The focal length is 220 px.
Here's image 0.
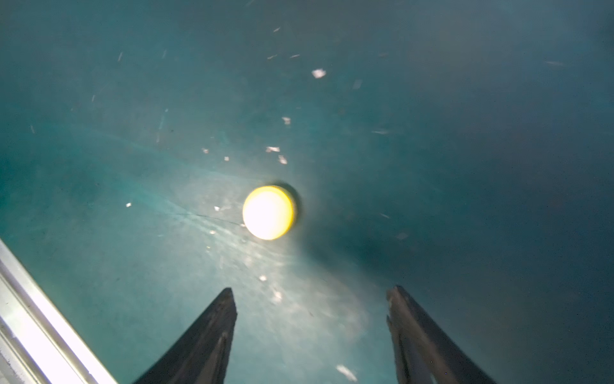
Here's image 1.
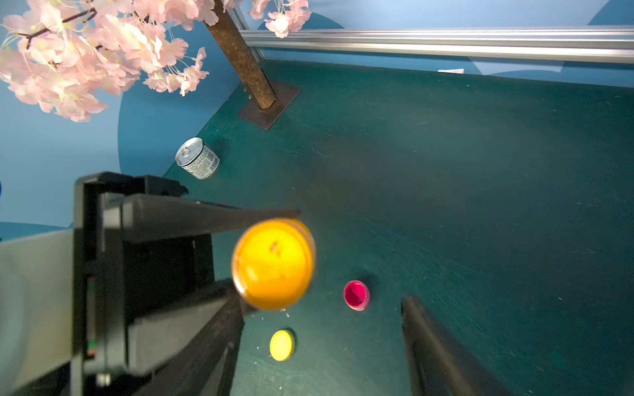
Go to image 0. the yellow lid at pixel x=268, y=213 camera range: 141 millimeters
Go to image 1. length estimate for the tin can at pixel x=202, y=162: 101 millimeters
